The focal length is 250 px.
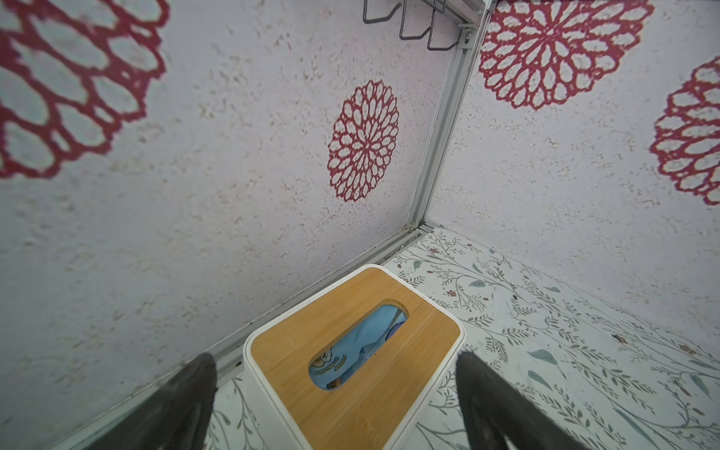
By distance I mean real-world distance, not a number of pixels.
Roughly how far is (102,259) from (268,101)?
18.4 cm

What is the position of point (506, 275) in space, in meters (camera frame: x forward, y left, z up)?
(0.433, -0.290, -0.085)

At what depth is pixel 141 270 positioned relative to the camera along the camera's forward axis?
0.22 meters

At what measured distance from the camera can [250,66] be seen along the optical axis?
0.22 metres

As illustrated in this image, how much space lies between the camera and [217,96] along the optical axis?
209 mm

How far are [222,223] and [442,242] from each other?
0.41 meters

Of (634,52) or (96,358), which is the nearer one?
(96,358)

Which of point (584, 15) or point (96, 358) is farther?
point (584, 15)

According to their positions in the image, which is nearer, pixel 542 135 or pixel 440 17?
pixel 440 17

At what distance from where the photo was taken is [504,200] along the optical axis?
0.51 meters

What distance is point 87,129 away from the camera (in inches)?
6.35

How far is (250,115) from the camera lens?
236 millimetres

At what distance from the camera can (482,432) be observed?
8.1 cm

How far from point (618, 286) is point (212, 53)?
2.143 ft

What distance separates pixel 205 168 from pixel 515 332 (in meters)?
0.41

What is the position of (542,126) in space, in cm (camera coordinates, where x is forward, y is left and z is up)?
(44.1, -35.8, 15.8)

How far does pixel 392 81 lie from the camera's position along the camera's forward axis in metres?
0.37
